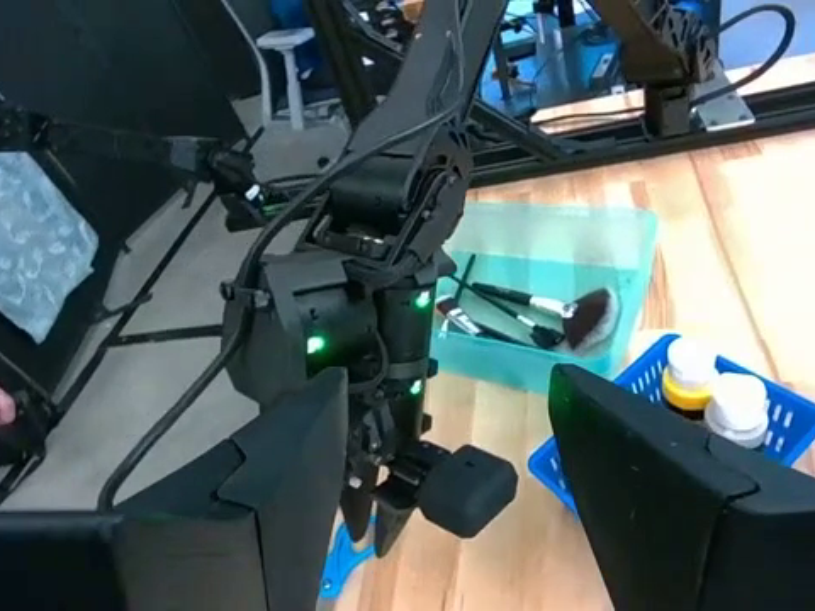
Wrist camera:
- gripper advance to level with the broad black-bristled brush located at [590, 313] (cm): 37.9
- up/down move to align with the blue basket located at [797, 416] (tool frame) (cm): down: 13.4
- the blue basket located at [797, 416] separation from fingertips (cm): 33.7
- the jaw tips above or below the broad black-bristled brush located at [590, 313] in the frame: below
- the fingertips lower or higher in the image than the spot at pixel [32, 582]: higher
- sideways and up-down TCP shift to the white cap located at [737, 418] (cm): right: 17.5, down: 11.5
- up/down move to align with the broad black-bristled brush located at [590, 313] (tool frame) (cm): down: 13.4
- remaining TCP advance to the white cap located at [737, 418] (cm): 17.2
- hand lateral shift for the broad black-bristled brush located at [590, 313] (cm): right: 15.7
